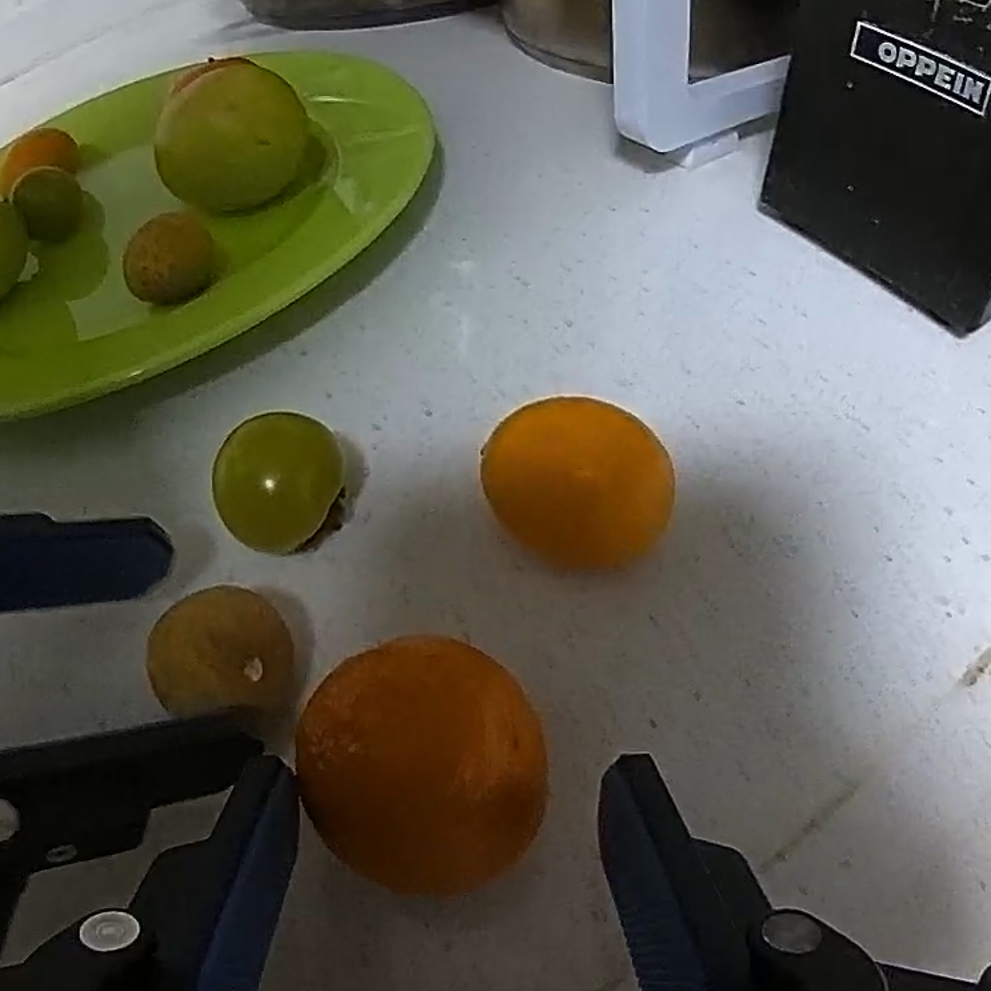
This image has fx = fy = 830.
Which fits the blank to make this false, farther from or closer to: 'the small orange seen at (418, 746) is ___ the camera than the black knife block seen at (958, 187)'? farther from
If both were identical tools, which would look smaller to this wrist camera, the black knife block seen at (958, 187) or the small orange seen at (418, 746)? the black knife block
For a loop over y counting up from 0 in top-left-origin pixel coordinates, which is reached first, the black knife block seen at (958, 187) or the small orange seen at (418, 746)? the black knife block
If image x increased to the left instead, would the x of the small orange seen at (418, 746) minus the x of the black knife block seen at (958, 187) be negative or positive? positive
If the aim is to nudge the black knife block seen at (958, 187) so it ends up further from the small orange seen at (418, 746), should the gripper contact the black knife block seen at (958, 187) on its left or right side from the camera's perspective? left
Which way should the green plate seen at (70, 336) slide to reach the nearer side edge of the photo, left or right? left
